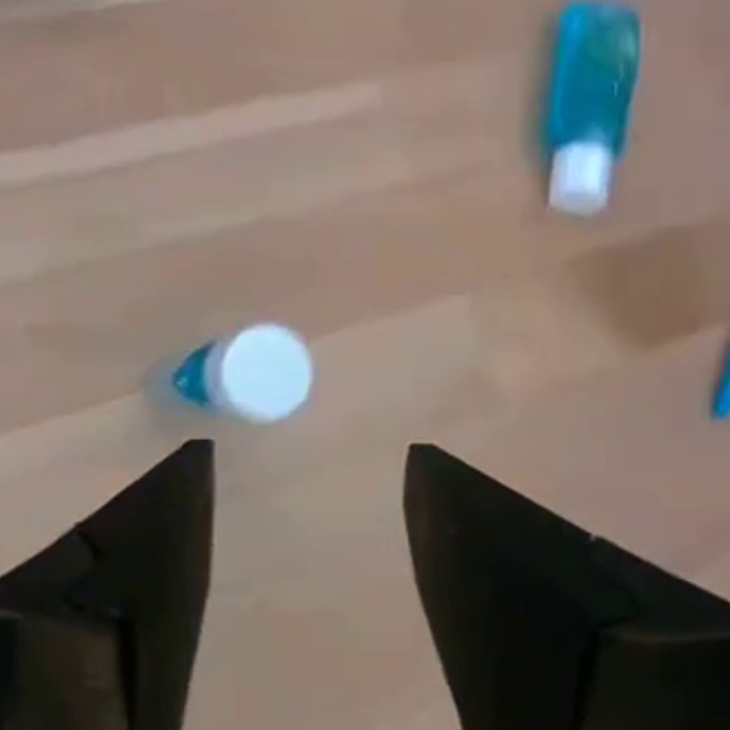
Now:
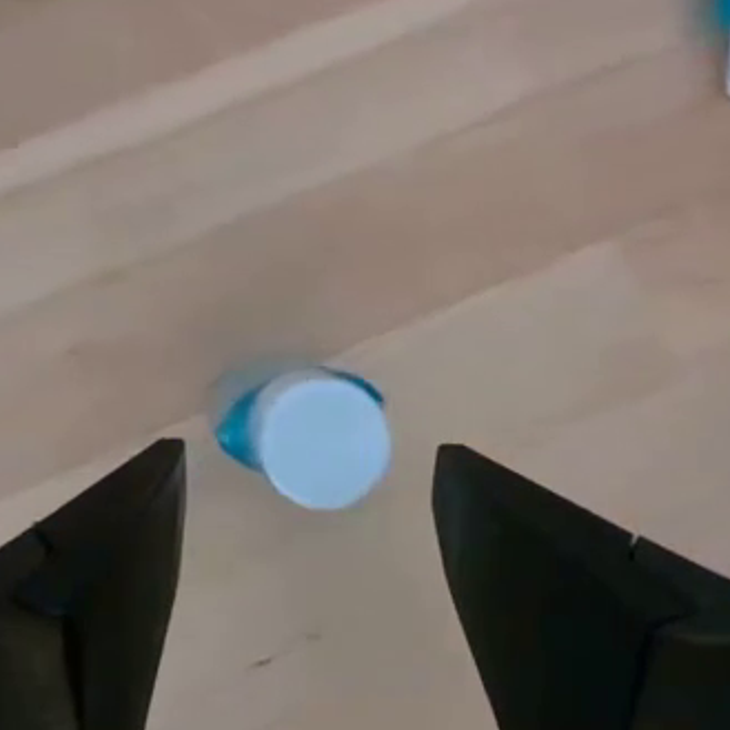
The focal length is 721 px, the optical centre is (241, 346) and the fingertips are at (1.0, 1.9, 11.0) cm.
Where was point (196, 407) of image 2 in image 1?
[132, 386]
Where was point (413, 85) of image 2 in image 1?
[326, 158]
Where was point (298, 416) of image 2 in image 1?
[251, 356]
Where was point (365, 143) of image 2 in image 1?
[285, 195]
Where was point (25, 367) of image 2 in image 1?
out of view
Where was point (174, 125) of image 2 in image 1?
[136, 158]
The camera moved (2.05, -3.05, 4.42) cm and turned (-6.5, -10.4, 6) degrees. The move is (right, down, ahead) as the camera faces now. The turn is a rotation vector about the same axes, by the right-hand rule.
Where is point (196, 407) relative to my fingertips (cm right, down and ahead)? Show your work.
In image 1: (132, 386)
Lens distortion: small
Without the rotation = (132, 386) rotated by (6.5, 10.4, -6) degrees = (264, 308)
Disparity in y = 308 - 407 = -99 px
Pixels from centre = 308 - 346 = -38 px
Depth = (focal length * move down - pixels from centre * move ahead) / disparity = (721 * (-3.05) - (-38) * 4.42) / (-99) = (-2199.05 - (-167.96)) / (-99) = -2031.09 / (-99) = 20.5 cm
Right of the camera = (x - centre x) * depth / focal length = (196 - 241) * 20.5 / 721 = -1.3 cm
Down from the camera = (y - centre y) * depth / focal length = (407 - 346) * 20.5 / 721 = 1.7 cm
Offset = (right, down, depth) - fingertips = (-1.3, 1.7, 20.5) - (1.0, 1.9, 11.0) = (-2.3, -0.2, 9.5) cm
If I closed now, would that point be between the fingertips? no
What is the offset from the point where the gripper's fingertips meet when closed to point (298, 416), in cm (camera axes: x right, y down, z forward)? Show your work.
In image 1: (251, 356)
Lens distortion: small
Without the rotation = (251, 356) rotated by (6.5, 10.4, -6) degrees = (381, 265)
Disparity in y = 265 - 416 = -151 px
Pixels from centre = 265 - 346 = -81 px
Depth = (focal length * move down - pixels from centre * move ahead) / disparity = (721 * (-3.05) - (-81) * 4.42) / (-151) = (-2199.05 - (-358.02)) / (-151) = -1841.03 / (-151) = 12.2 cm
Right of the camera = (x - centre x) * depth / focal length = (298 - 241) * 12.2 / 721 = 1.0 cm
Down from the camera = (y - centre y) * depth / focal length = (416 - 346) * 12.2 / 721 = 1.2 cm
Offset = (right, down, depth) - fingertips = (1.0, 1.2, 12.2) - (1.0, 1.9, 11.0) = (0.0, -0.7, 1.2) cm
If I closed now, would that point be between the fingertips? maybe
